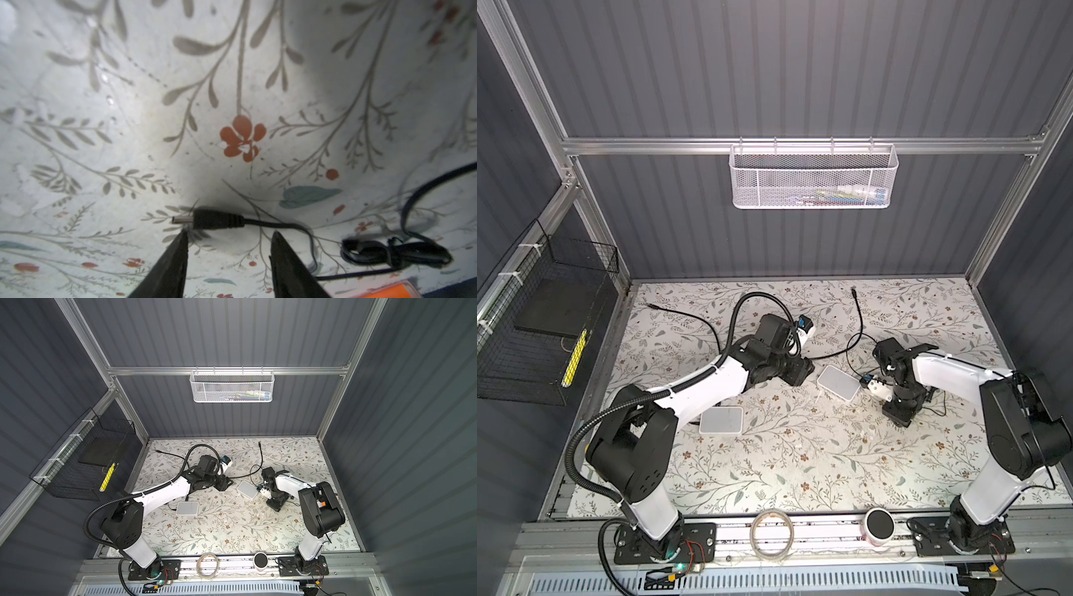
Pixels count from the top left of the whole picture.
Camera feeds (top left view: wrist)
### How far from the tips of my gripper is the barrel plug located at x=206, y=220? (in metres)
0.021

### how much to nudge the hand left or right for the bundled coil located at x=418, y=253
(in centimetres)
right 12.2

